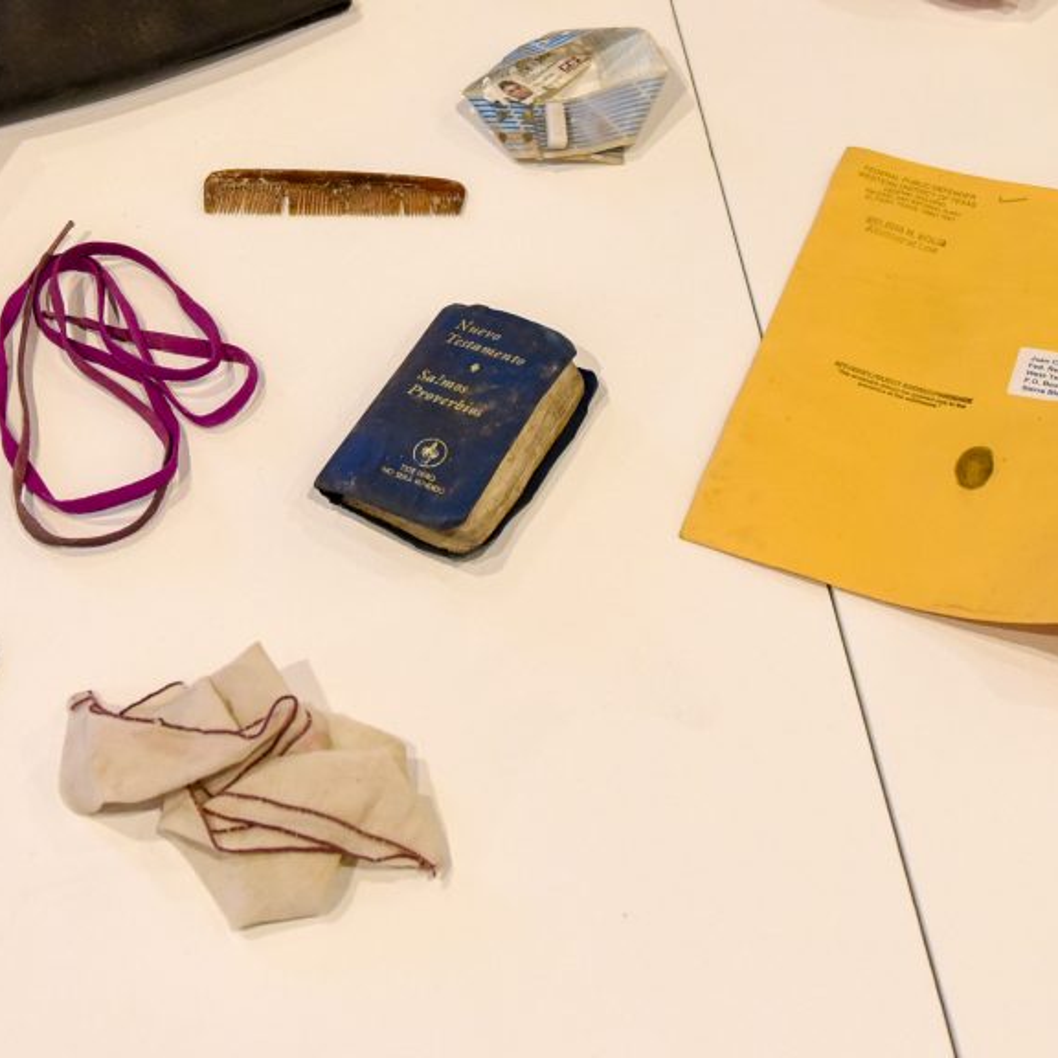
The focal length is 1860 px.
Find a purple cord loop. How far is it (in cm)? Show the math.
Pixel: (107, 370)
Opposite edges: (107, 245), (107, 542)
Span in pixels = 542 - 245 = 297 px
True span ≈ 13.9 cm
Distance = focal length * true span / span in pixels = 1860 * 13.9 / 297 = 87.1 cm
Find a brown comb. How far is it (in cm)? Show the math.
Pixel: (329, 193)
Opposite edges: (206, 191), (463, 197)
Span in pixels = sqrt((463 - 206)^2 + (197 - 191)^2) = 257 px
True span ≈ 12.8 cm
Distance = focal length * true span / span in pixels = 1860 * 12.8 / 257 = 92.6 cm
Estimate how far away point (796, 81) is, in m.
0.987
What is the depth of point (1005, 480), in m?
0.828
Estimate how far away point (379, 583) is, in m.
0.814
